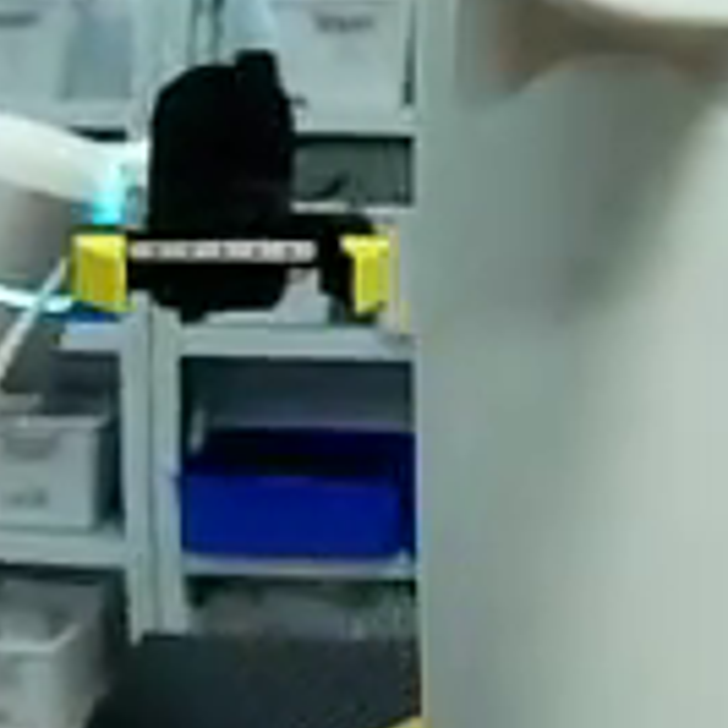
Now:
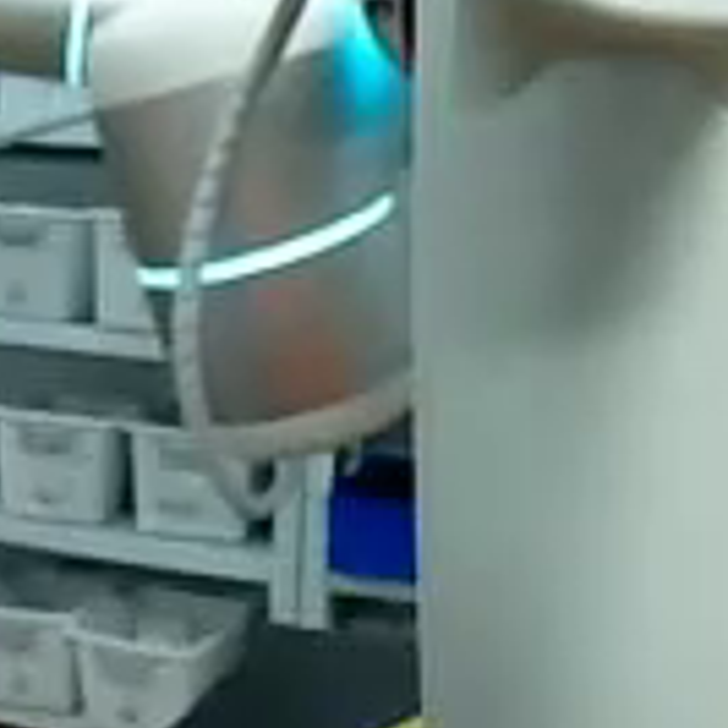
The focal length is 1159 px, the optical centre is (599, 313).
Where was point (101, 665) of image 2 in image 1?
out of view
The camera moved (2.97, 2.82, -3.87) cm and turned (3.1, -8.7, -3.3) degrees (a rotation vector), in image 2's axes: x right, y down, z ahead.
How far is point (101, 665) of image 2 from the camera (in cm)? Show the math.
Match in image 1: out of view, so can't triangulate
Depth ≈ 212.6 cm
